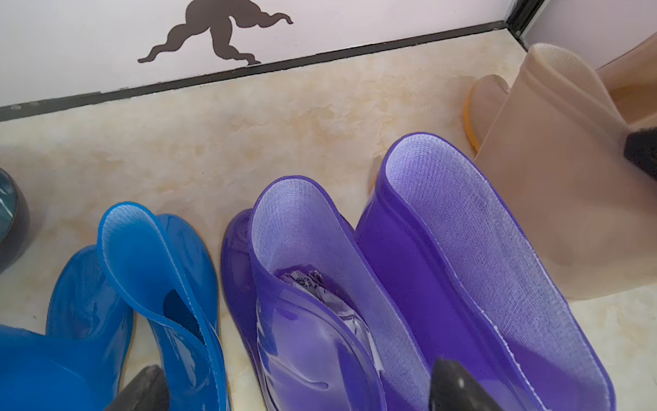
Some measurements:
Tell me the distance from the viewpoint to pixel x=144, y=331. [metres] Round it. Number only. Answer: 0.40
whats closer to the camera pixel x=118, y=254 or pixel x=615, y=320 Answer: pixel x=118, y=254
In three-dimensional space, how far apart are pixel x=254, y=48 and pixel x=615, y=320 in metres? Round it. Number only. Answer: 0.63
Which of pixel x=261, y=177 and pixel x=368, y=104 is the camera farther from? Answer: pixel x=368, y=104
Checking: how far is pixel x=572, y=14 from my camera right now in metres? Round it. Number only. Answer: 0.71
